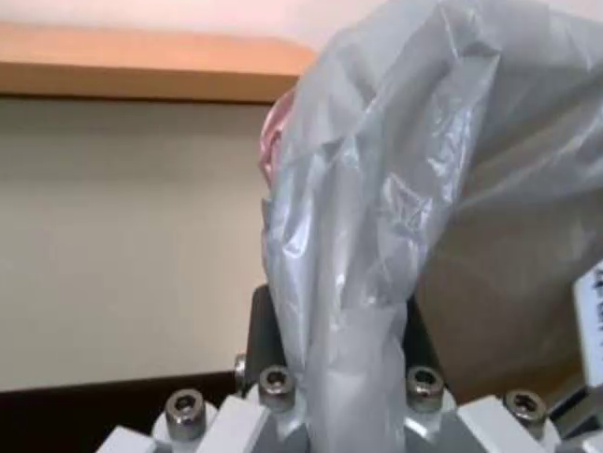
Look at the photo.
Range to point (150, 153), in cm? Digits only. 27.2
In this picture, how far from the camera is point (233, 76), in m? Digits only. 0.256
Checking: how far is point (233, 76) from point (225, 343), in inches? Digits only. 5.5
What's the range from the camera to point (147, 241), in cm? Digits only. 28.6
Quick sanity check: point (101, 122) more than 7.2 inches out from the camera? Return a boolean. True
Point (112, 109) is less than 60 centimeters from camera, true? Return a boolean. True
